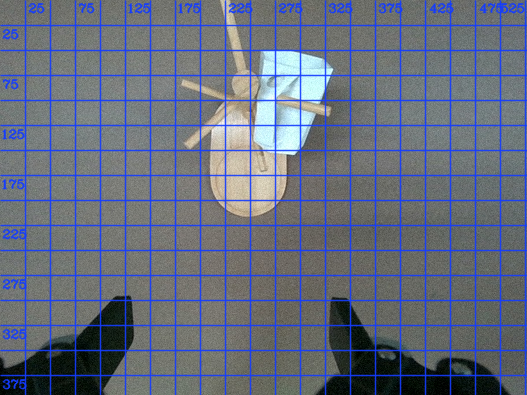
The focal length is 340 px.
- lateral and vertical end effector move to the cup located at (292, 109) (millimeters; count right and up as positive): [53, 131]
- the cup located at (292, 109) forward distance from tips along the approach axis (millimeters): 205
